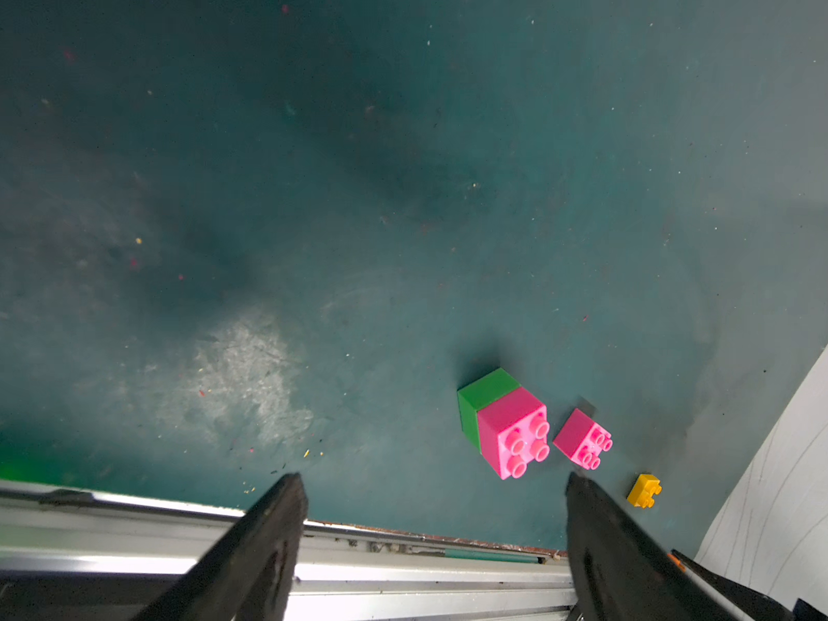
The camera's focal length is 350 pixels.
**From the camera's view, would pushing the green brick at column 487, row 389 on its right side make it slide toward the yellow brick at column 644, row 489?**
no

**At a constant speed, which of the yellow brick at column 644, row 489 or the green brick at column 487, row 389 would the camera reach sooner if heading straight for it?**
the green brick

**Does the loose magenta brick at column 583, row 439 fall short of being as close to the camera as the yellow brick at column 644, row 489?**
no

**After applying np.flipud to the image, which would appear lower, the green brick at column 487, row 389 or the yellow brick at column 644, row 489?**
the green brick

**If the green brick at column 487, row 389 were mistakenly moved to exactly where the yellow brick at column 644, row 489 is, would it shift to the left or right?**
right

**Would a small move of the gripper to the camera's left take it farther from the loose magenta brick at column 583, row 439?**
yes

